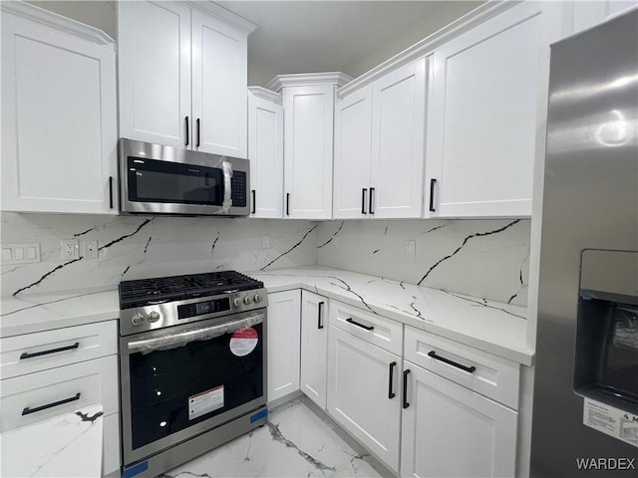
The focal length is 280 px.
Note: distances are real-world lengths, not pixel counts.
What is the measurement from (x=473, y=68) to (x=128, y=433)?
242 centimetres

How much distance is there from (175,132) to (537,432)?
2.14 meters

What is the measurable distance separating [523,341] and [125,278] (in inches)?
87.3

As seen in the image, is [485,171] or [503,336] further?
[485,171]

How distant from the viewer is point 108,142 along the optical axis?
151 cm

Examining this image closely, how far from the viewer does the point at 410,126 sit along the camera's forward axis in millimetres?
1622

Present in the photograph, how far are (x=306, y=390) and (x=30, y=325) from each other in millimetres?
1569

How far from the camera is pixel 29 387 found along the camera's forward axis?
1.19 metres

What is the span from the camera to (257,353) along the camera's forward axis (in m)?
1.82

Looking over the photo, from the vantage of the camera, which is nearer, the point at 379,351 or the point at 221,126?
the point at 379,351

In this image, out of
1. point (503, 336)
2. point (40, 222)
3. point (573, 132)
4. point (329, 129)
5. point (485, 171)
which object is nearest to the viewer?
point (573, 132)

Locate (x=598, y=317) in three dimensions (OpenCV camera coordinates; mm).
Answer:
(759, 212, 771)

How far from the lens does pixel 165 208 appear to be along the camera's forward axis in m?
1.65

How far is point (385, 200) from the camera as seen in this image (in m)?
1.79

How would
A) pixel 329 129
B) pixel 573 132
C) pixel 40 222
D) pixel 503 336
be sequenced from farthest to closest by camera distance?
pixel 329 129 → pixel 40 222 → pixel 503 336 → pixel 573 132

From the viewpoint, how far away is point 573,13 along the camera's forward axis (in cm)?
87

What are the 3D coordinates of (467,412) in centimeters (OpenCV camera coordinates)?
(59, 69, 113)

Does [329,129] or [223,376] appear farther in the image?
[329,129]

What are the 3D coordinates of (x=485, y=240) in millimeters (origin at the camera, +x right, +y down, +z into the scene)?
(958, 9, 1631)

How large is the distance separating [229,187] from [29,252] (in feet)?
3.78

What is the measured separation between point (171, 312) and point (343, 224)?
1.55m

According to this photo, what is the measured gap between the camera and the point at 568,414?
0.80 m

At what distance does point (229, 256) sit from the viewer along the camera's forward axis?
233 cm
